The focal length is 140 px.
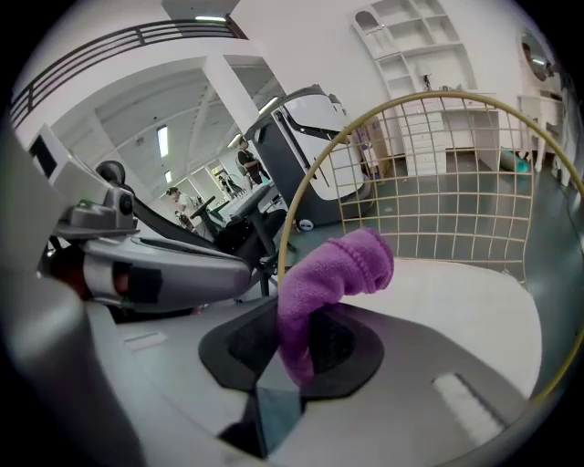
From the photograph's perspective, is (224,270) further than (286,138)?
No

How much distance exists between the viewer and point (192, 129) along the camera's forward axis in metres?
2.665

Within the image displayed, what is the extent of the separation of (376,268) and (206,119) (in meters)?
4.513

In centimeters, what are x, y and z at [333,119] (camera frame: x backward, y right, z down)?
(-74.0, 25.1, -72.3)

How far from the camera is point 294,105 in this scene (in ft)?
2.263

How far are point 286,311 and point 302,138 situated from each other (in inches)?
38.81

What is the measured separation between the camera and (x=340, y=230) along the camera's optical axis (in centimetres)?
107.2

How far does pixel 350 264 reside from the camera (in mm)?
78

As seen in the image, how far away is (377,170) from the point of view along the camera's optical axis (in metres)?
1.194

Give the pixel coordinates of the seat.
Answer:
[456,301]

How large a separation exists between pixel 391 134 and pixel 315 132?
4.316 ft

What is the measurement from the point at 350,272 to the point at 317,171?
958 millimetres

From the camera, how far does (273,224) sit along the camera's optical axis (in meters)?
0.729

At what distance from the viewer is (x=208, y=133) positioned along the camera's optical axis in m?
3.435

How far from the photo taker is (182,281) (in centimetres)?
6.0

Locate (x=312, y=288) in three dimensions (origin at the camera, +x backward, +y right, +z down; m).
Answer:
(-0.078, 0.010, 0.035)

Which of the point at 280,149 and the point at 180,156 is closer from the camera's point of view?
the point at 280,149

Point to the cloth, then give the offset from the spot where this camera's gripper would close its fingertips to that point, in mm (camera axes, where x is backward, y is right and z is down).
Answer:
(338, 269), offset (28, 33, -30)

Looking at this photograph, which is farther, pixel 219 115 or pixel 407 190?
pixel 219 115
